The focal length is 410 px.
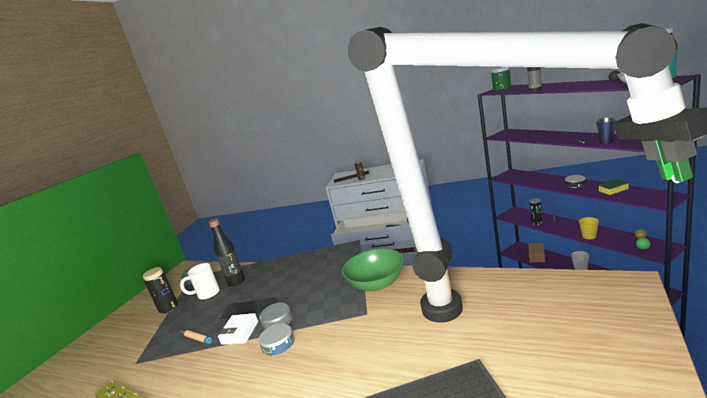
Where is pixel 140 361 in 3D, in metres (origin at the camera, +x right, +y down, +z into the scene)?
(-0.571, 0.433, 1.106)

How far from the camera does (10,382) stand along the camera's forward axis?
113.8 centimetres

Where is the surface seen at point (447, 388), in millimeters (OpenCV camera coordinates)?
(175, 356, 777)

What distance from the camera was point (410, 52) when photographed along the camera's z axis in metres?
0.77

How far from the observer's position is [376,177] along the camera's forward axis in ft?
9.55

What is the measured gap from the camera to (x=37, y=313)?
47.40 inches

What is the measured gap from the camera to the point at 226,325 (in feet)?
3.66

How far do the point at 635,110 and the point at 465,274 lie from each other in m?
0.60

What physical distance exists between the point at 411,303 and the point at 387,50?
628 millimetres

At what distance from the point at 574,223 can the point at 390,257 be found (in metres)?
1.32

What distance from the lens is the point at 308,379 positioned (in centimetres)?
90.6

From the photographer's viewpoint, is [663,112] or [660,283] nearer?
[663,112]

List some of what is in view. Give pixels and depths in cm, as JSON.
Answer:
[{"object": "mug", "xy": [201, 281], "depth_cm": 131.8}, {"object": "can", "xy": [276, 339], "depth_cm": 100.2}, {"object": "marker", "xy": [196, 336], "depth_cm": 112.3}, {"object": "bowl", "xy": [373, 269], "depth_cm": 124.4}]

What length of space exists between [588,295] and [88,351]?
135.7cm

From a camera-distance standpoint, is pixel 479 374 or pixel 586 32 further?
pixel 479 374

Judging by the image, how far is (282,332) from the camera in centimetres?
102.6

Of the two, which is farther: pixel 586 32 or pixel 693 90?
pixel 693 90

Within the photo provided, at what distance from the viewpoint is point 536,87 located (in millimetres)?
1847
